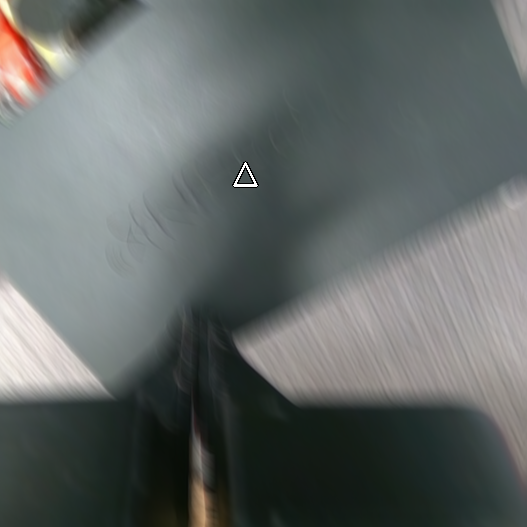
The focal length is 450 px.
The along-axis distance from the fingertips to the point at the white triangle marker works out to 26mm.
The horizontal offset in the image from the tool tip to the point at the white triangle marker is 12mm to the right.
